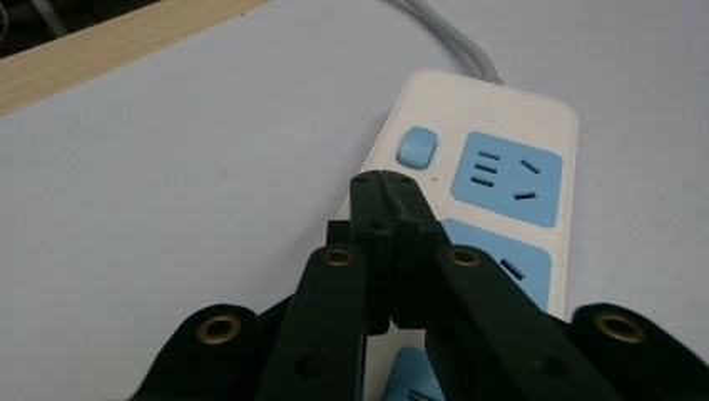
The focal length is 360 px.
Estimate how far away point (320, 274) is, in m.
0.068
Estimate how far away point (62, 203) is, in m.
0.157
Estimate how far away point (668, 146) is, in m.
0.176
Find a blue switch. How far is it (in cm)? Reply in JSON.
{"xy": [415, 147], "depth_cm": 13.3}
